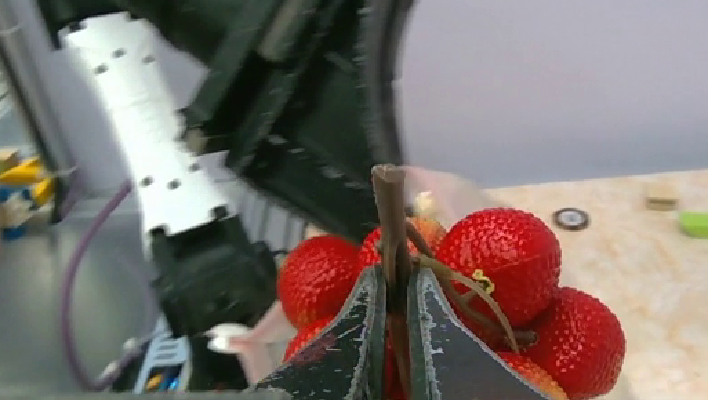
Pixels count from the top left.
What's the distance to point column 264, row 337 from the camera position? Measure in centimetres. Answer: about 46.1 centimetres
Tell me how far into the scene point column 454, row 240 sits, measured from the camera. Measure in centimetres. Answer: about 17.3 centimetres
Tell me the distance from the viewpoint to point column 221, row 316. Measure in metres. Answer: about 0.441 metres
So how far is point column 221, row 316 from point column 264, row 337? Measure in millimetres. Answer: about 39 millimetres
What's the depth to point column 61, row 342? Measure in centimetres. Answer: about 58.3 centimetres
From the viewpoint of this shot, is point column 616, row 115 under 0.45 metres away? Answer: no
